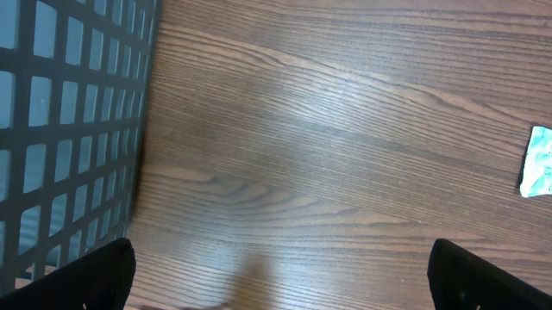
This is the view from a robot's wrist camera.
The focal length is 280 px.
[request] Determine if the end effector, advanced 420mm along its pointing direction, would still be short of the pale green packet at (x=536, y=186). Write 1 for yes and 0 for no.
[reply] 0
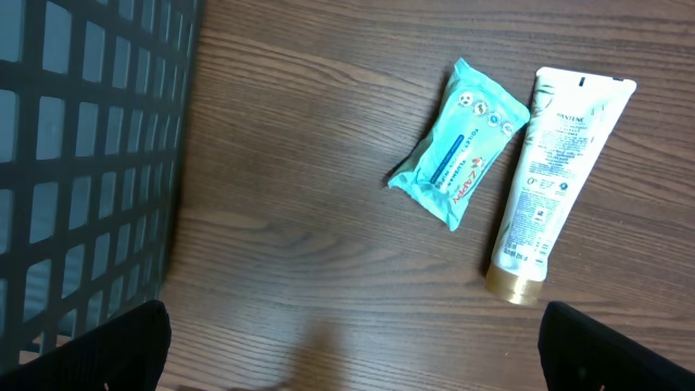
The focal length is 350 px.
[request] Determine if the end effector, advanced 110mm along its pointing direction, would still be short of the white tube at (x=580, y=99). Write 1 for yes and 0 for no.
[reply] 1
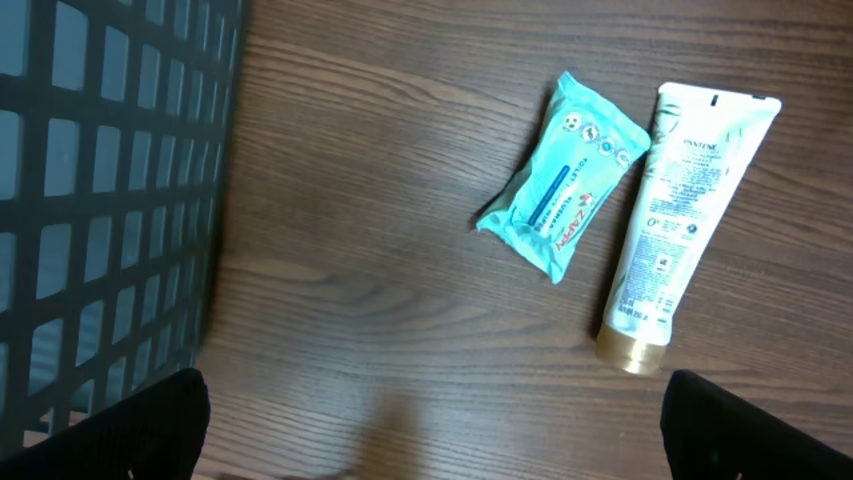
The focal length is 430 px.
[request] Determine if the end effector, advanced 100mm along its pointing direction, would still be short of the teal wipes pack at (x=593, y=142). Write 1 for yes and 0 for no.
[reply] 1
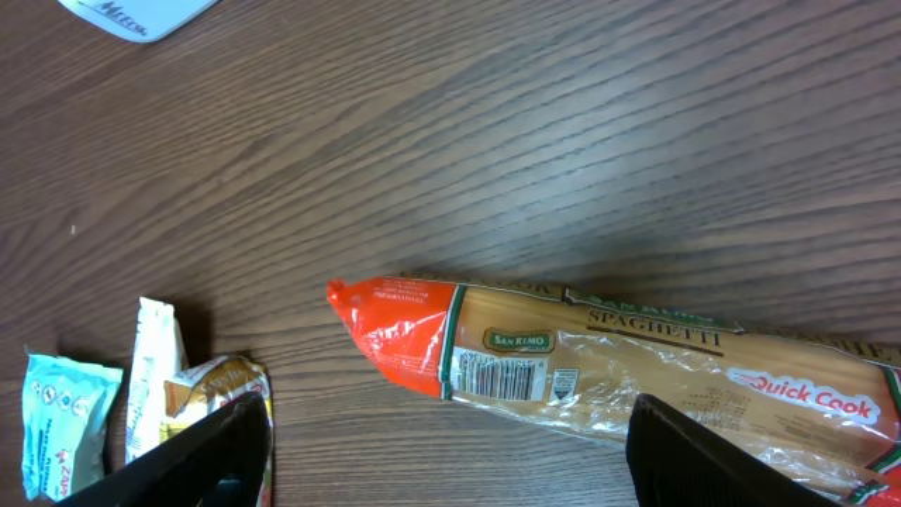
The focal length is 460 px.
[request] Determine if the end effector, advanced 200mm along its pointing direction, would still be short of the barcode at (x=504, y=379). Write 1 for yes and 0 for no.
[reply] 0
